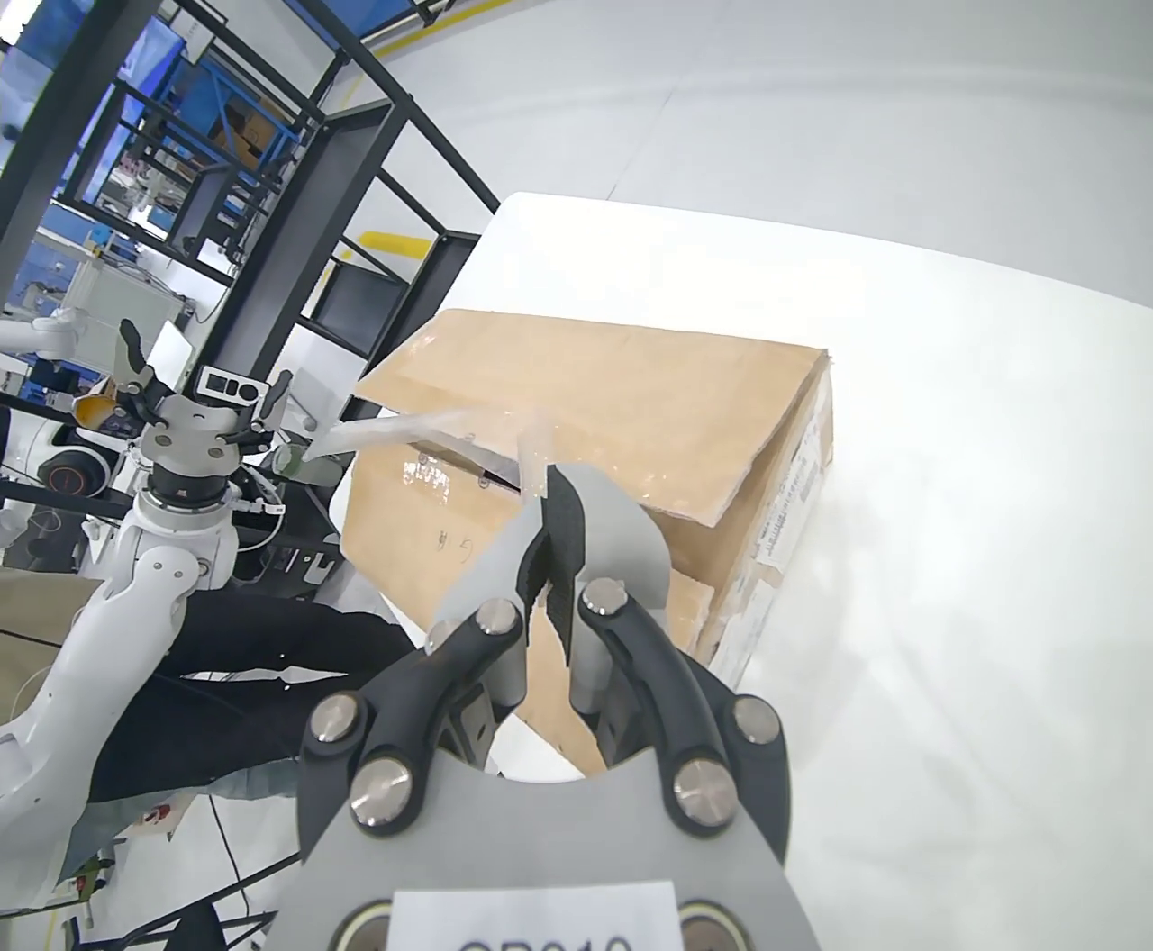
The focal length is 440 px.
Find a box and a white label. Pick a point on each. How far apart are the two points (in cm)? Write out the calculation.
Box: pixel (714, 430), depth ~ 20.5 cm
White label: pixel (638, 916), depth ~ 4.5 cm
Offset in the image plane ~ 9.3 cm
Depth offset = 20.5 - 4.5 = 16.0 cm
Straight-line distance = sqrt(offset in the image plane**2 + depth offset**2) = sqrt(9.3**2 + 16.0**2) = 18.5 cm
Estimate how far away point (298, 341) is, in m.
2.226
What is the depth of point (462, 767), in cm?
6.0
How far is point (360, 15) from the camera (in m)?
2.700
